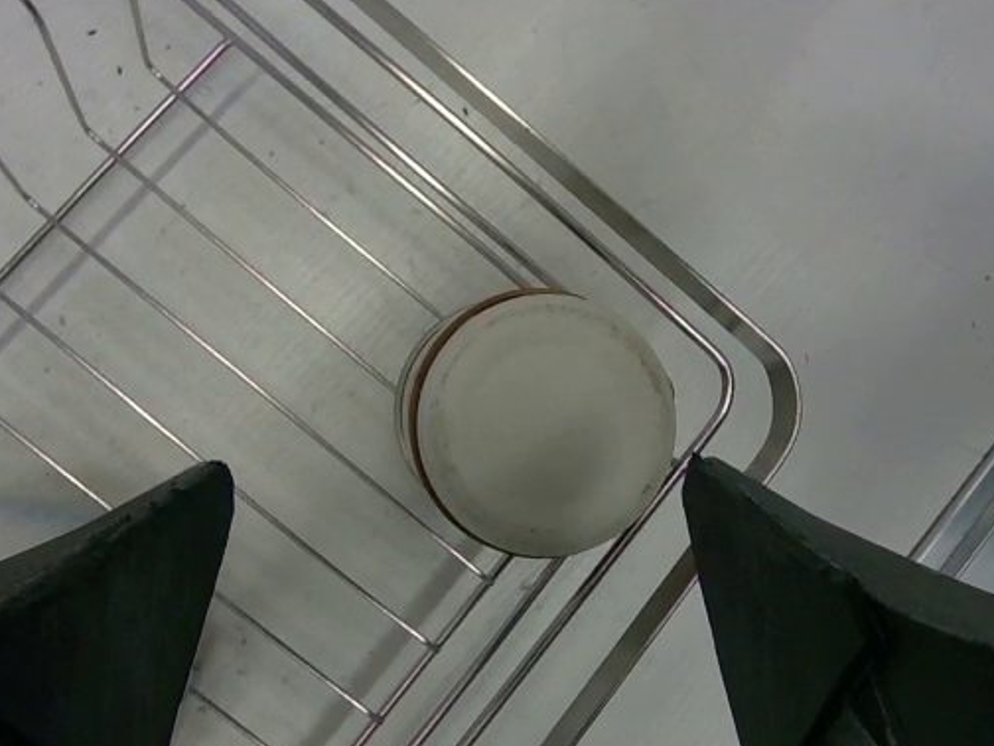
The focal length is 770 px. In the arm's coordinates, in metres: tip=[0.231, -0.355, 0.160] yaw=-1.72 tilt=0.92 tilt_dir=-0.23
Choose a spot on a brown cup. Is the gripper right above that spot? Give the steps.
Brown cup: pixel (543, 423)
Where the gripper would land: (459, 453)
Offset right in the image ≈ 0.020 m
Offset up in the image ≈ 0.007 m
Image right, in the arm's axes = (cos(yaw), sin(yaw)) = (cos(-1.72), sin(-1.72)) = (-0.149, -0.989)
Image up, in the arm's axes = (-sin(yaw), cos(yaw)) = (0.989, -0.149)
Move = offset right × image right + offset up × image up = 0.020 × (-0.149, -0.989) + 0.007 × (0.989, -0.149) = (0.004, -0.021) m
Target = tip + move = (0.231, -0.355) + (0.004, -0.021) = (0.235, -0.376) m
Distance to move = √(0.004² + (-0.021)²) = 0.021 m
Lined up (within 0.02 m)? 0.021 ≥ 0.02, so no
